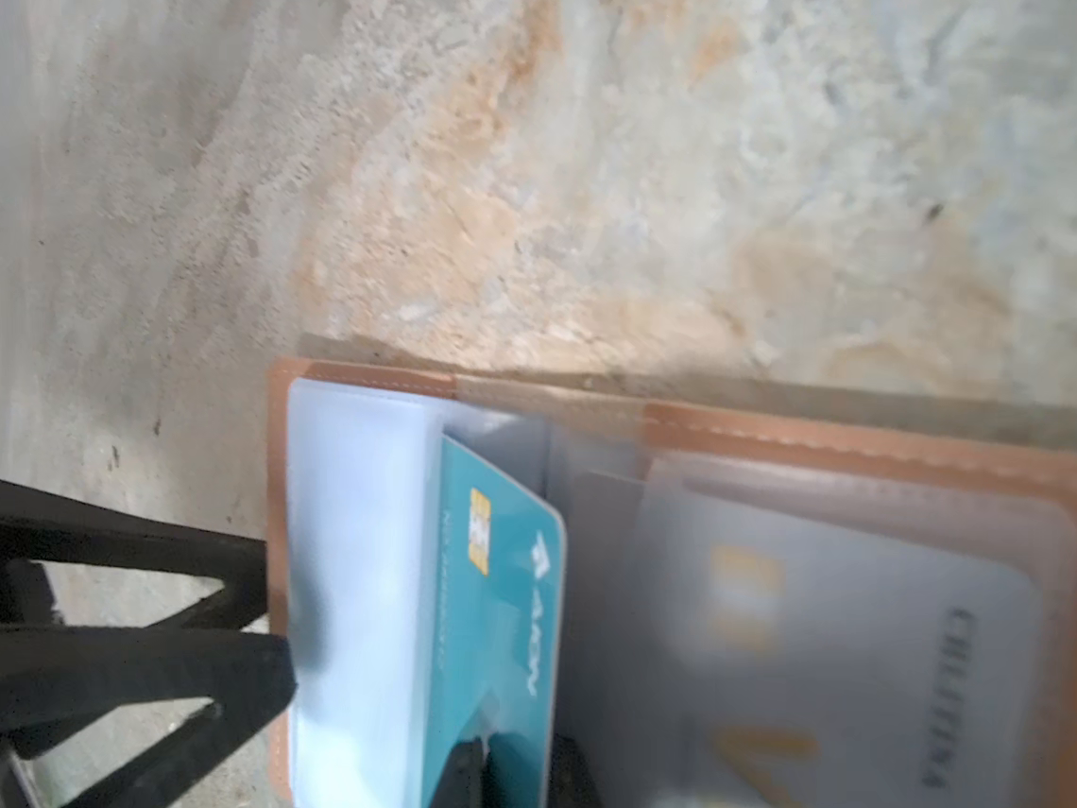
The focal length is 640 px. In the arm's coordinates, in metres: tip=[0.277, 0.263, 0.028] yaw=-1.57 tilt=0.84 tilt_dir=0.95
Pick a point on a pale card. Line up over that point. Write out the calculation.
Pale card: pixel (863, 688)
Where the gripper would land: (520, 768)
Error right in the image: about 0.043 m
Error up in the image: about 0.022 m
Image right, in the arm's axes = (cos(yaw), sin(yaw)) = (cos(-1.57), sin(-1.57)) = (0.001, -1.000)
Image up, in the arm's axes = (-sin(yaw), cos(yaw)) = (1.000, 0.001)
Move = error right * image right + error up * image up = 0.043 * (0.001, -1.000) + 0.022 * (1.000, 0.001) = (0.022, -0.043) m
Goal = tip + move = (0.277, 0.263) + (0.022, -0.043) = (0.299, 0.220) m
Distance to move = sqrt(0.022^2 + (-0.043)^2) = 0.048 m
Lined up to begin with (within 0.02 m)? 0.048 >= 0.02, so no
